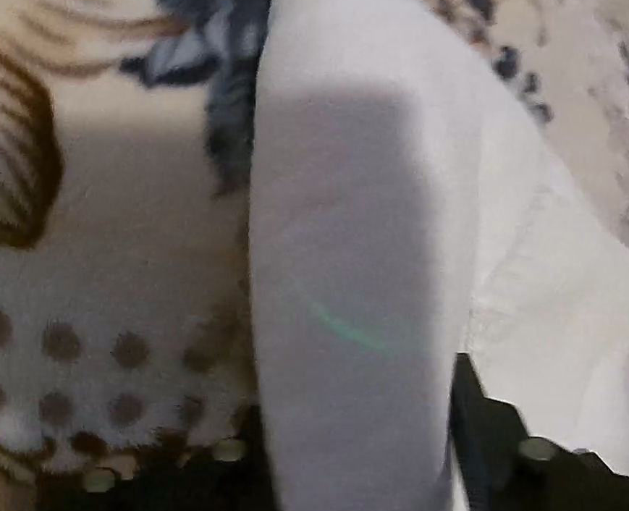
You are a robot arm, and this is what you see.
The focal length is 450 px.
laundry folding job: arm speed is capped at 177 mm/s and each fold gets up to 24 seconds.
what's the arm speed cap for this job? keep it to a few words 177 mm/s
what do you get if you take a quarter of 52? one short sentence a quarter of 52 is 13.
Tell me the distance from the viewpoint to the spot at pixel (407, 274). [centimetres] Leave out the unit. 10.1
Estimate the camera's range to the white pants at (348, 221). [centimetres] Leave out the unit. 10.2
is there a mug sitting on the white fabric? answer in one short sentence no, there's no mug on the white fabric.
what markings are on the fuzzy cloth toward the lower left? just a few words rows of brown dots
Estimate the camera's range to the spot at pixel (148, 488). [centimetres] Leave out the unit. 7.2
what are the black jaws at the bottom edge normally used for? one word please gripping
